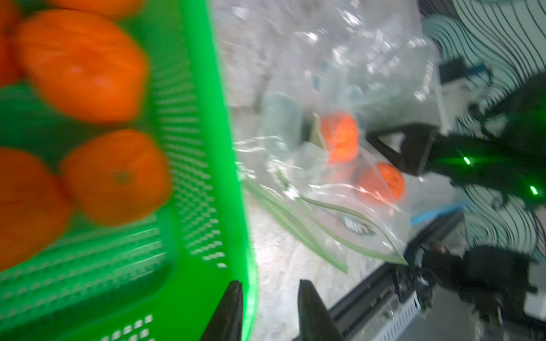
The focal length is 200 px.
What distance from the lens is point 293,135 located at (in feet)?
0.900

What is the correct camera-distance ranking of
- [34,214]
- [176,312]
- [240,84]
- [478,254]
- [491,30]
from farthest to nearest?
1. [491,30]
2. [478,254]
3. [240,84]
4. [176,312]
5. [34,214]

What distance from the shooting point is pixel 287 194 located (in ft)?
0.856

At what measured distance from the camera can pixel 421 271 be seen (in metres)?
0.406

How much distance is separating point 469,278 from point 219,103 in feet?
1.557

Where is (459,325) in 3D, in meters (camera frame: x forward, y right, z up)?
(0.500, 0.461, -0.360)

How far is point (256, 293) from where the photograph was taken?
0.405 ft

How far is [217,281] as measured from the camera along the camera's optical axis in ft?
0.466

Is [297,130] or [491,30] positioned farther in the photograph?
[491,30]

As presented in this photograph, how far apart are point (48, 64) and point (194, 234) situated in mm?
132

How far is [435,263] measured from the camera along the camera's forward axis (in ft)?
1.293

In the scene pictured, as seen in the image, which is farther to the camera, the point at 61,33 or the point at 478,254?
the point at 478,254

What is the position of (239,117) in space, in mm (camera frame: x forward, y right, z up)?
(236, -40, 58)

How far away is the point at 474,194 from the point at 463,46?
1.223 feet

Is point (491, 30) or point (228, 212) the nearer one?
point (228, 212)

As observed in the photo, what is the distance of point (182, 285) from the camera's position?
0.169 m

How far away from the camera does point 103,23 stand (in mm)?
129

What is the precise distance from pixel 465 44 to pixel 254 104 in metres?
0.633

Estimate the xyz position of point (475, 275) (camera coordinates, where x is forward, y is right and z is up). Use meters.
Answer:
(0.337, 0.337, -0.163)

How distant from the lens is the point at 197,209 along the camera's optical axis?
0.150 meters

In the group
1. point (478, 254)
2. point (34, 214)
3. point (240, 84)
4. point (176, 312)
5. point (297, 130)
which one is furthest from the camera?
point (478, 254)

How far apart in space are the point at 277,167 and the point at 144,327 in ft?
0.609

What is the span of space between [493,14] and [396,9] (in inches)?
9.07
